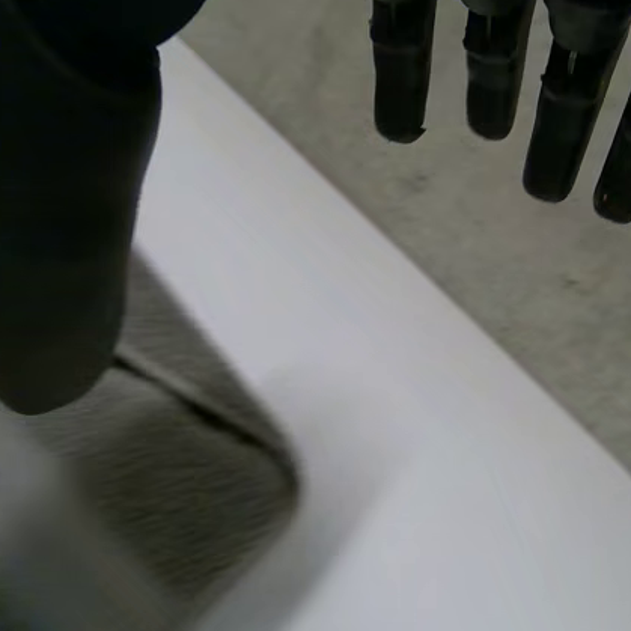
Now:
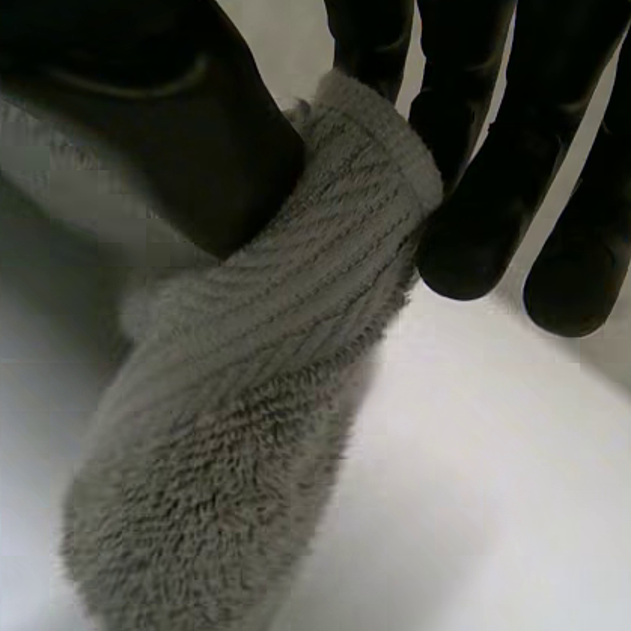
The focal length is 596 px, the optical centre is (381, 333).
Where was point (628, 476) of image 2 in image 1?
[387, 331]
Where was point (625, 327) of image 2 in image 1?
[421, 203]
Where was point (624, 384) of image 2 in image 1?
[415, 257]
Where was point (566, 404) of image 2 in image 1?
[346, 265]
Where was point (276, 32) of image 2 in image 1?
out of view
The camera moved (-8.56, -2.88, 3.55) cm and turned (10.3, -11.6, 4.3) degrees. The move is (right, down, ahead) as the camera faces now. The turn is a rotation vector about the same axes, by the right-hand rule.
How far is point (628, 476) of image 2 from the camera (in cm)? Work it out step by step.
Same point in image 1: (387, 331)
Lens distortion: small
With the camera's turn undone = (387, 331) rotated by (-10.3, 11.6, -4.3) degrees = (515, 436)
Parallax in x = 515 - 628 = -113 px
Pixels from centre = 515 - 381 = 134 px
Depth = (focal length * move right - pixels from centre * move ahead) / parallax = (596 * (-8.56) - 134 * 3.55) / (-113) = (-5101.76 - 475.7) / (-113) = -5577.46 / (-113) = 49.4 cm
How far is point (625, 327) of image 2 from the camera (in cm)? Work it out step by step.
Same point in image 1: (421, 203)
Lens distortion: small
With the camera's turn undone = (421, 203) rotated by (-10.3, 11.6, -4.3) degrees = (537, 303)
Parallax in x = 537 - 625 = -88 px
Pixels from centre = 537 - 381 = 156 px
Depth = (focal length * move right - pixels from centre * move ahead) / parallax = (596 * (-8.56) - 156 * 3.55) / (-88) = (-5101.76 - 553.8) / (-88) = -5655.56 / (-88) = 64.3 cm
